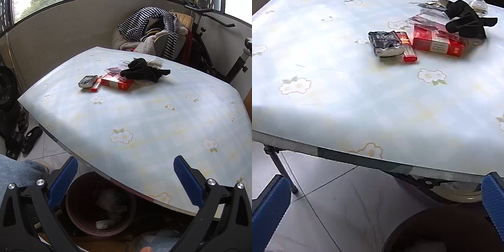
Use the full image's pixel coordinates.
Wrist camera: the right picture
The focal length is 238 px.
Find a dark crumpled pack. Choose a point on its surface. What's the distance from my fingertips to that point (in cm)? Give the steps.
Where the fingertips would meet: pixel (383, 168), depth ~ 13.1 cm
Dark crumpled pack: pixel (385, 42), depth ~ 36.6 cm
Forward = object depth - fingertip depth = 36.6 - 13.1 = 23.5 cm
Right of the fingertips ~ 0.1 cm
Down from the fingertips ~ -13.6 cm
Distance = sqrt(forward**2 + right**2 + down**2) = sqrt(23.5**2 + 0.1**2 + (-13.6)**2) = 27.2 cm
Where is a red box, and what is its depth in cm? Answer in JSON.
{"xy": [438, 42], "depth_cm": 38.1}
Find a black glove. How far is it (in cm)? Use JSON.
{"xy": [467, 22], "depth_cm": 39.3}
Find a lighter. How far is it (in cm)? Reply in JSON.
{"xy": [407, 47], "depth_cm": 38.0}
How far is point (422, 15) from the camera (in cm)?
43.7
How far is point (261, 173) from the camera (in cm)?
71.8
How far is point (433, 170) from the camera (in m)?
0.257
